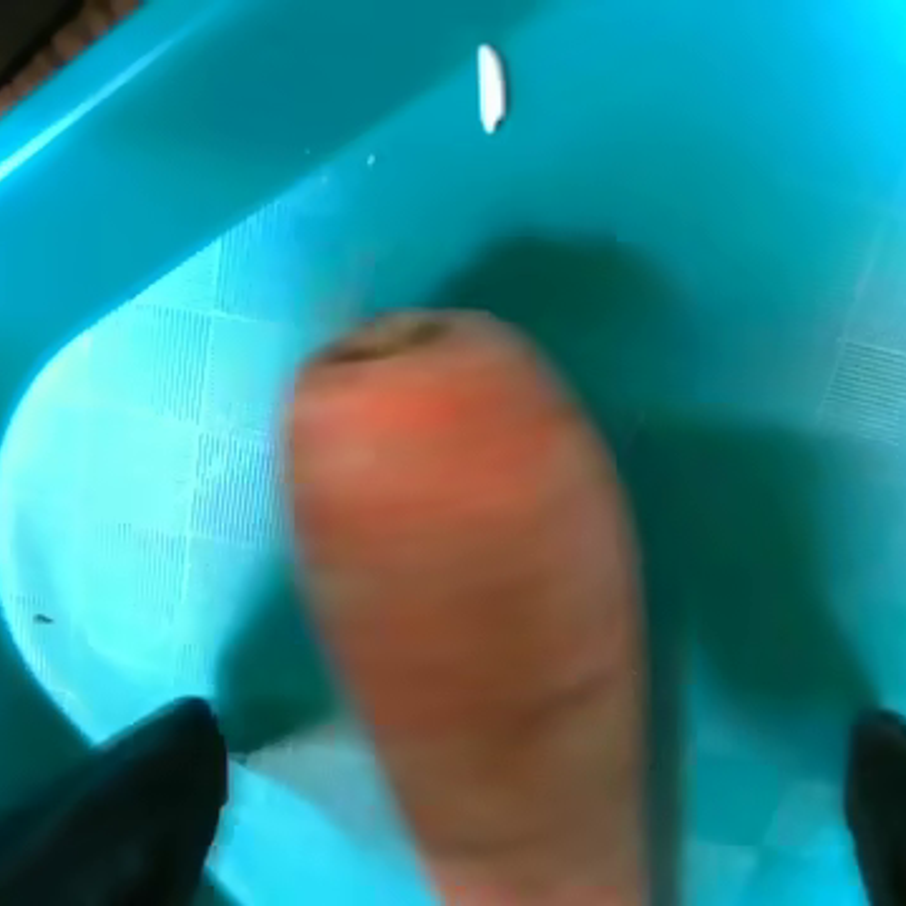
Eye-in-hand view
Q: Where in the image can you see a carrot?
A: (474, 605)
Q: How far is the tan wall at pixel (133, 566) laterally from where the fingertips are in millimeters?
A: no tan wall in view
